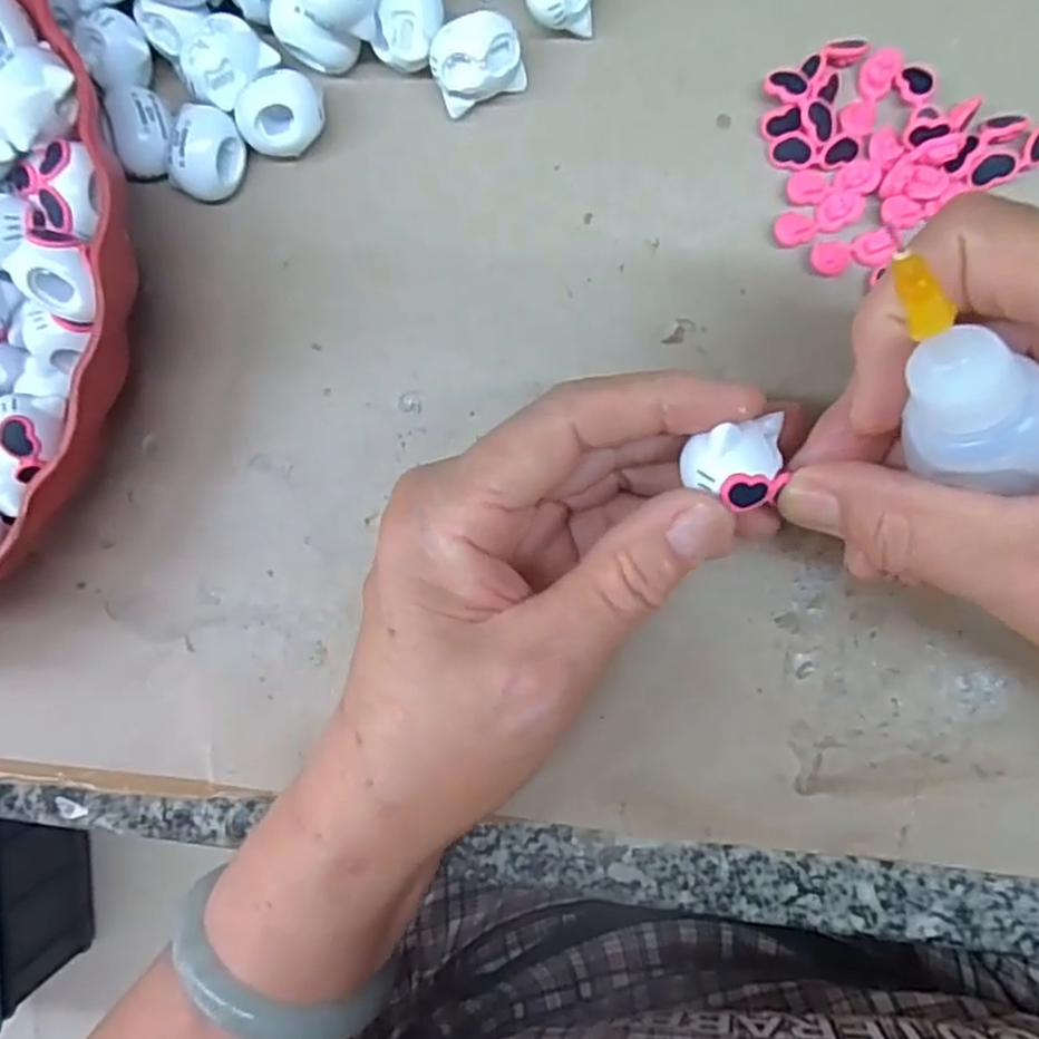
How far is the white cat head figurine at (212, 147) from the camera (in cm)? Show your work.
Edge pixels: (208, 105), (208, 203)
Actual size ≈ 3.0 cm
Apparent size = 203 − 105 = 98 px
Focal length ≈ 760 px
Depth = focal length × actual size / apparent size = 760 × 3.0 / 98 = 23.3 cm
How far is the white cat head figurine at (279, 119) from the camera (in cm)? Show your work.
Edge pixels: (234, 113), (325, 113)
Actual size ≈ 2.7 cm
Apparent size = 325 − 234 = 91 px
Depth = focal length × actual size / apparent size = 760 × 2.7 / 91 = 22.5 cm
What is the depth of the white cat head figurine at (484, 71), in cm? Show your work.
Edge pixels: (433, 77), (520, 42)
Actual size ≈ 2.7 cm
Apparent size = √((520 − 433)² + (77 − 42)²) = 94 px
Depth = focal length × actual size / apparent size = 760 × 2.7 / 94 = 21.8 cm
